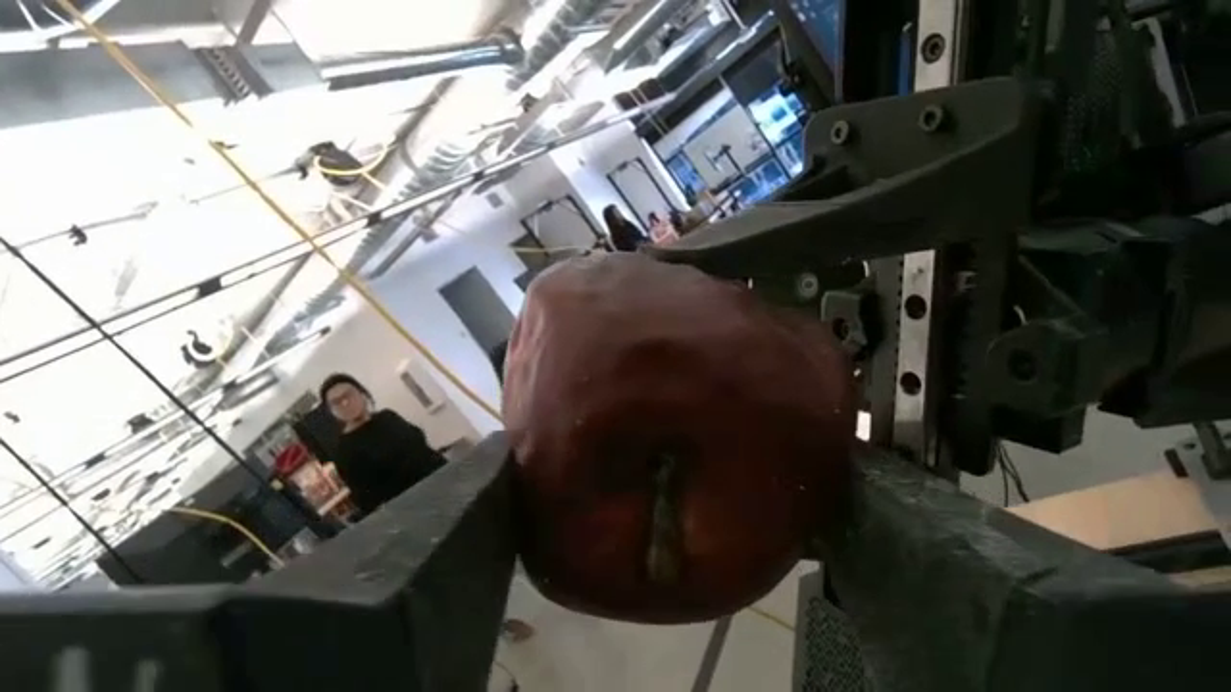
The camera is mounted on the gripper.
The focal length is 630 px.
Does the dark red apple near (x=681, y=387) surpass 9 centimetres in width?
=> No
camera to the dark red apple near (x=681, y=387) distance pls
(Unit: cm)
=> Looks like 8.5 centimetres.
